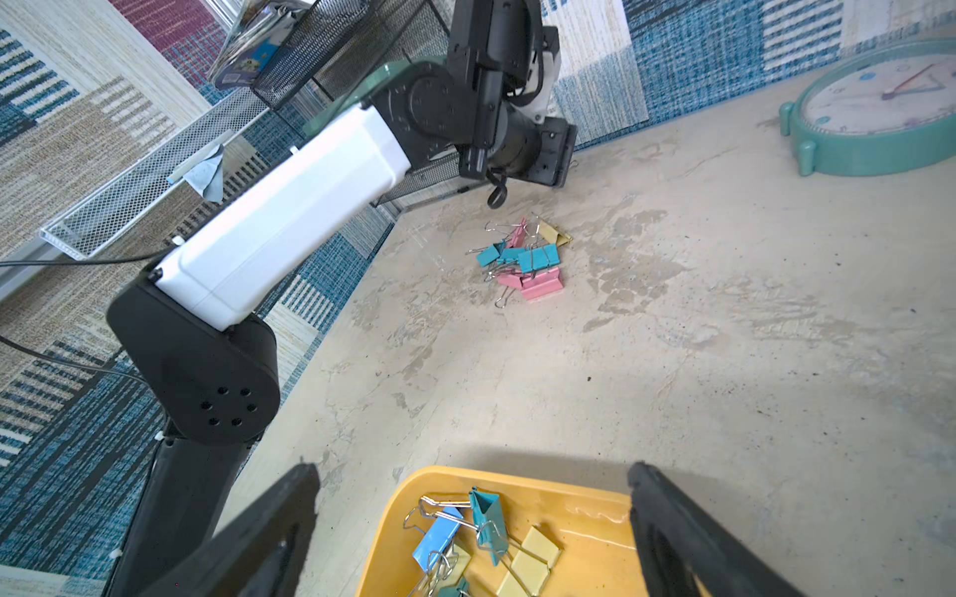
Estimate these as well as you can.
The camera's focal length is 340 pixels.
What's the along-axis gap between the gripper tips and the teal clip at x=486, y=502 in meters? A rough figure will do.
0.12 meters

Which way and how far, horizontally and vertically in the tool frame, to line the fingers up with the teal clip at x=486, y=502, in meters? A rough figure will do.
Right: 0.01 meters / down: 0.18 meters

